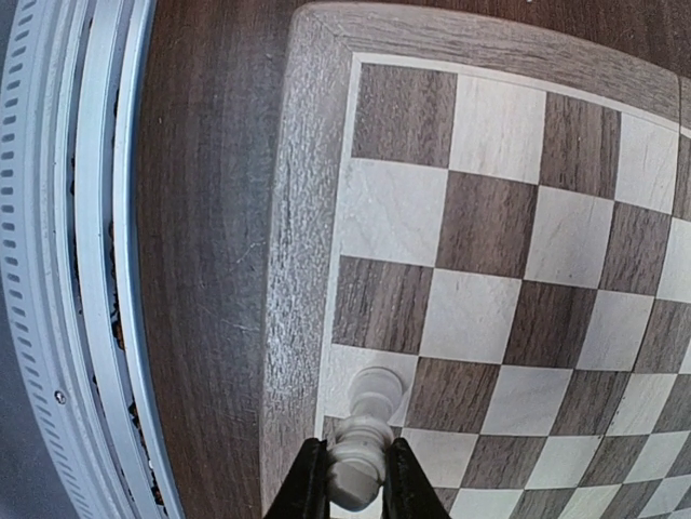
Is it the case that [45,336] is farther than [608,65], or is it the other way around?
[45,336]

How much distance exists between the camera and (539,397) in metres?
0.116

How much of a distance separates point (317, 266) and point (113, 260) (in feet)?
0.371

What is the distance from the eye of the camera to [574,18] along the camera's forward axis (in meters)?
0.110

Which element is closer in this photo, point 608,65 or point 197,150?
point 608,65

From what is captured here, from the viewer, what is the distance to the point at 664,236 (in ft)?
0.323

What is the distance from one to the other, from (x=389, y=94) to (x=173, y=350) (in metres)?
0.147

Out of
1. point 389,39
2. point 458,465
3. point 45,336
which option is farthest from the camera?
point 45,336

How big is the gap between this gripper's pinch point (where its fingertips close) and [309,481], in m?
0.026

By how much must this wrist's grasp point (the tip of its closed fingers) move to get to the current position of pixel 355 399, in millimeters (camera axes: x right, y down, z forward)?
(0, -11, 15)

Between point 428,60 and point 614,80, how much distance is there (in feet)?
0.217

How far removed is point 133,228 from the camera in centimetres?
15.0

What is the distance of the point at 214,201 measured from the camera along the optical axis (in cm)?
14.2

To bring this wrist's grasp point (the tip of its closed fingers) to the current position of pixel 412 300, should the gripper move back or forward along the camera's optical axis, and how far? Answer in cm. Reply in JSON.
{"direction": "forward", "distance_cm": 2.3}

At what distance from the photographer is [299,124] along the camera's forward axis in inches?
4.28

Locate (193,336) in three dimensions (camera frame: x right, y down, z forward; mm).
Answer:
(-73, 37, 156)

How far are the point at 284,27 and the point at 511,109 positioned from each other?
0.303ft

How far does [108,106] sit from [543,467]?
25.5cm

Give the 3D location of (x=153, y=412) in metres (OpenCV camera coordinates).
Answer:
(-0.109, 0.086, 0.171)

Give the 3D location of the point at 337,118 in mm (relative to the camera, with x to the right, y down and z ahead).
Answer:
(-4, -42, 107)

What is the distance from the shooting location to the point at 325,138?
0.356ft

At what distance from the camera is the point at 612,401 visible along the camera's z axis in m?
0.112

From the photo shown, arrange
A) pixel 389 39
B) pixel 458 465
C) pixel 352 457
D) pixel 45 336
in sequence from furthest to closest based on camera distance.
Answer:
pixel 45 336
pixel 458 465
pixel 389 39
pixel 352 457

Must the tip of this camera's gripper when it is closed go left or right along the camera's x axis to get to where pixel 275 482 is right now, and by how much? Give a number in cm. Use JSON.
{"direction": "left", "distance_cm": 3.5}

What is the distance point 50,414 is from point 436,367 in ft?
0.863

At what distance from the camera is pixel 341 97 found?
0.346 ft

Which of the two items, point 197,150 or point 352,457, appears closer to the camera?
point 352,457
